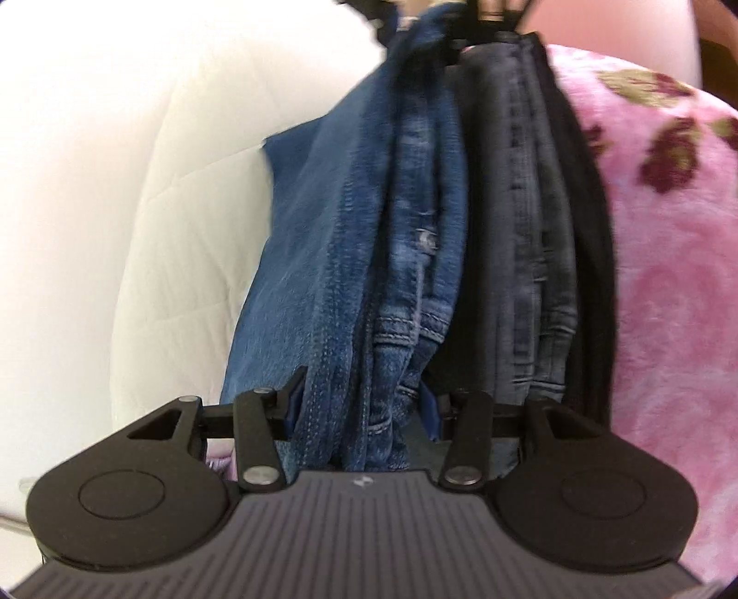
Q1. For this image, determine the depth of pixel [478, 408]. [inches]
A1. 3.5 inches.

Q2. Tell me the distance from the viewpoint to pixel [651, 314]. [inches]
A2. 6.0 inches.

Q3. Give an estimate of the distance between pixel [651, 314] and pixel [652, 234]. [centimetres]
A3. 4.9 centimetres.

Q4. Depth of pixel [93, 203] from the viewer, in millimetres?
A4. 346 millimetres.

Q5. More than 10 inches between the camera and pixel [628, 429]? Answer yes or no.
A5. No.

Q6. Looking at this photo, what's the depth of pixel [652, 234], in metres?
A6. 0.154 metres.

